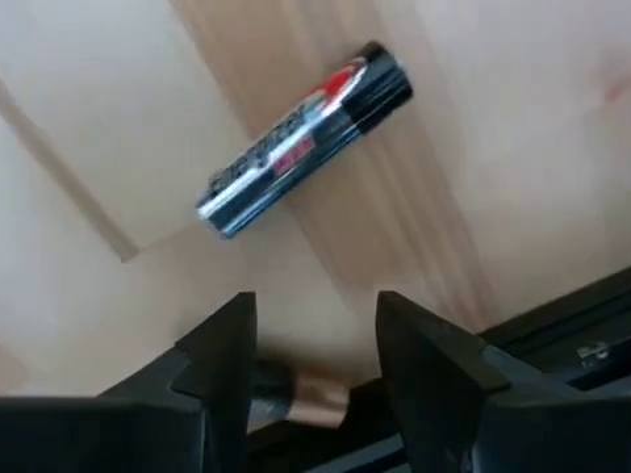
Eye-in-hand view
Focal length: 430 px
Operator: how much sideways and how much vertical for the gripper to target the black frame rail seen at x=584, y=343
Answer in cm. Roughly is fine. Format: JSON Positive means right and up.
Robot: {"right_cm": 7, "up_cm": -1}
Operator: What's the camera depth reading for the black frame rail seen at x=584, y=343? Answer in cm. Roughly is fine. Format: JSON
Robot: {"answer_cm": 10}
